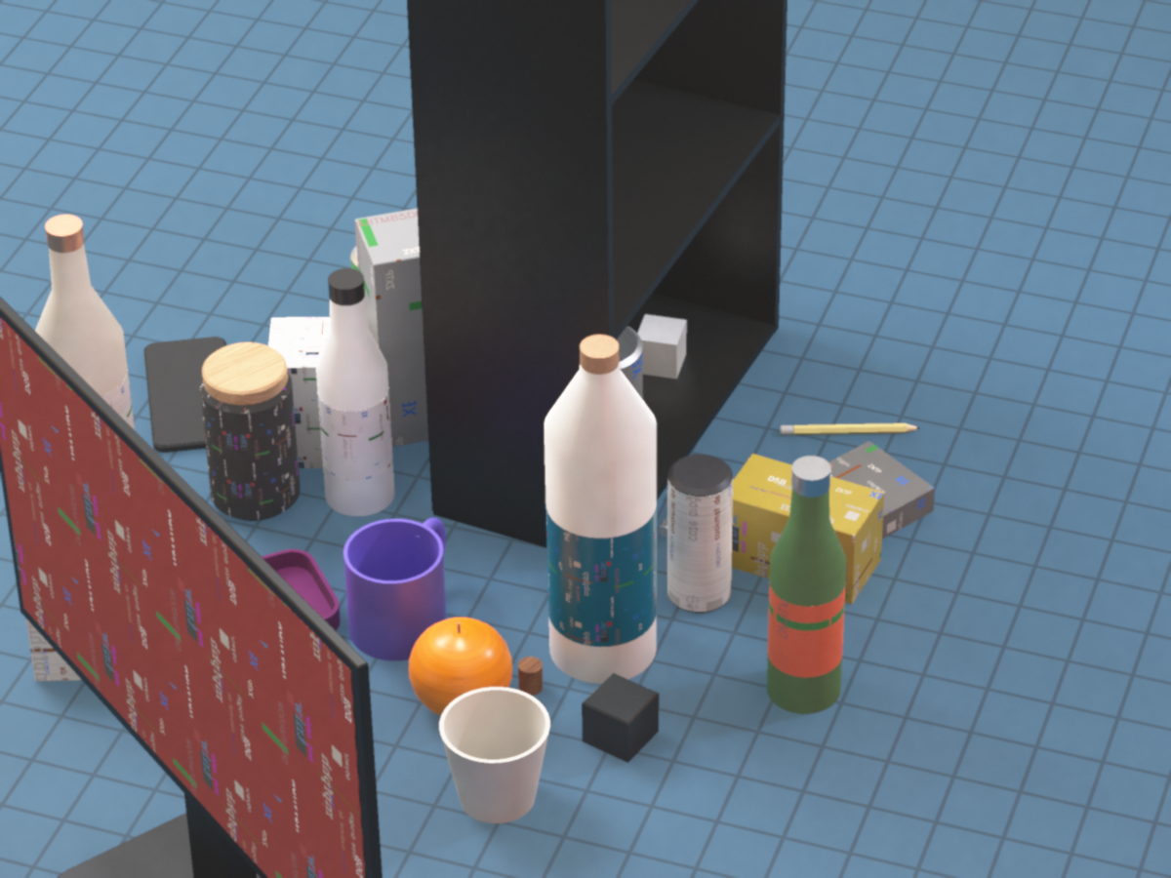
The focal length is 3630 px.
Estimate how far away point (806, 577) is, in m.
2.836
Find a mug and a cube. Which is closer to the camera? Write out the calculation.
Mug: at (394, 584), depth ≈ 292.8 cm
Cube: at (663, 345), depth ≈ 323.7 cm
Compare the depths: 292.8 < 323.7
Closer: mug
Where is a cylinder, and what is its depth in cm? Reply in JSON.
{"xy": [530, 675], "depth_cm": 293.1}
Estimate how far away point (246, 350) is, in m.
3.076
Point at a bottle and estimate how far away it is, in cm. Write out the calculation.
Location: (353, 405)
Endpoints: (318, 394), (388, 389)
Apparent size = sqrt((388 - 318)^2 + (394 - 389)^2) = 70 px
Actual size ≈ 5.8 cm
Distance from the camera = focal length * actual size / apparent size = 3630 * 5.8 / 70 = 300.8 cm
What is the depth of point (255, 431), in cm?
305.4
